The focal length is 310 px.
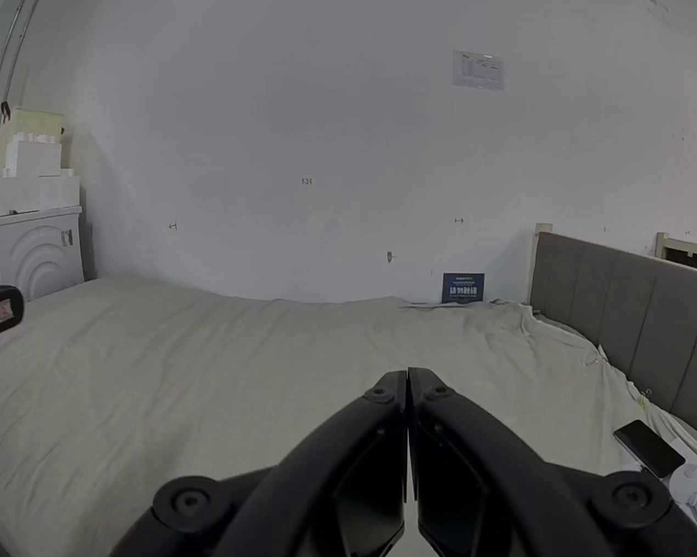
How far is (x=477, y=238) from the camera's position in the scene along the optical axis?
116.7 centimetres

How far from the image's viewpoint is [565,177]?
105.3 cm

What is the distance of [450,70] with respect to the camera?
100.3cm

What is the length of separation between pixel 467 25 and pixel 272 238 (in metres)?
1.217

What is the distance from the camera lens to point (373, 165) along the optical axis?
1140mm

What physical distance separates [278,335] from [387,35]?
118.8 centimetres

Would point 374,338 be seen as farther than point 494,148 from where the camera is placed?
No

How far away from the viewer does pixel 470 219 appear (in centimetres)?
115.2

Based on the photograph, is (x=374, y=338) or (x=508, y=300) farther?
(x=508, y=300)

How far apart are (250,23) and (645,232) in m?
2.166

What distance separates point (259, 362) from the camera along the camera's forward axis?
2.470 feet

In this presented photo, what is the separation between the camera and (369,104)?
1079 millimetres

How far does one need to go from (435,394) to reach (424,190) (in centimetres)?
115.4

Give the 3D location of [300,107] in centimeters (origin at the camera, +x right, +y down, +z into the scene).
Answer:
(-21.7, -66.4, 110.9)

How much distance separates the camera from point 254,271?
4.250 feet

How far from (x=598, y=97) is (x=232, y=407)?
176.5cm

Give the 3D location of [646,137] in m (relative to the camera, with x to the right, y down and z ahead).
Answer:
(1.456, -0.671, 0.927)

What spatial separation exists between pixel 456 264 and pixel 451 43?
0.934 metres

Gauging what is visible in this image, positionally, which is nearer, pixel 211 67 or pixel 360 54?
pixel 360 54

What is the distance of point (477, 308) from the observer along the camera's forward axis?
1099 millimetres

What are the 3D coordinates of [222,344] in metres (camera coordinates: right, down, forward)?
(-0.354, 0.188, 0.826)
